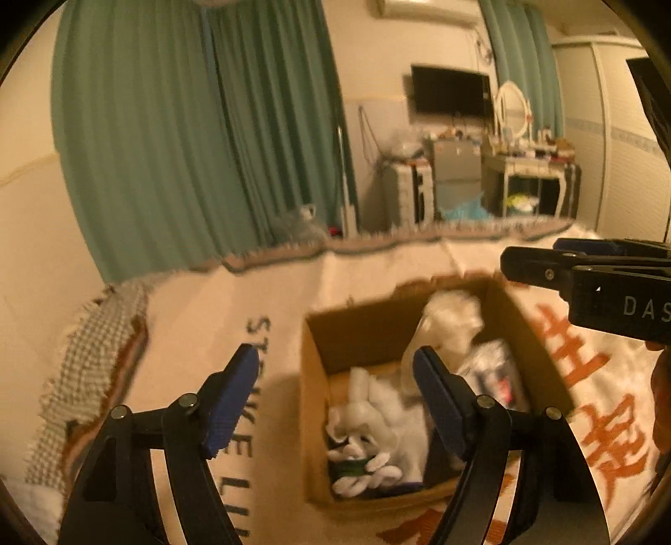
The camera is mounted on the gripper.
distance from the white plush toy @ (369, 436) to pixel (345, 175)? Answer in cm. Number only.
202.4

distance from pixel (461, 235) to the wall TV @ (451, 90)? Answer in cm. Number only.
182.6

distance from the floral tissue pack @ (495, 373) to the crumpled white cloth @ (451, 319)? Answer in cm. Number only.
7.3

